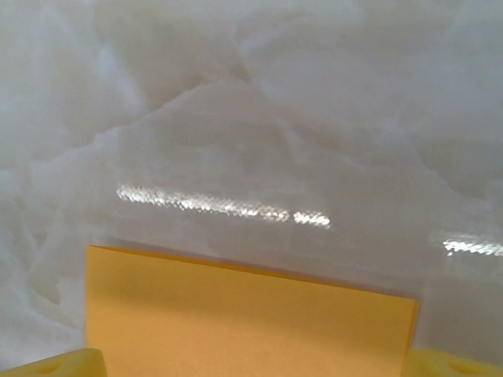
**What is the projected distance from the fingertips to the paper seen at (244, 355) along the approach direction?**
around 1.8 cm

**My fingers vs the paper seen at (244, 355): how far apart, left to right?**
left 0.3 cm

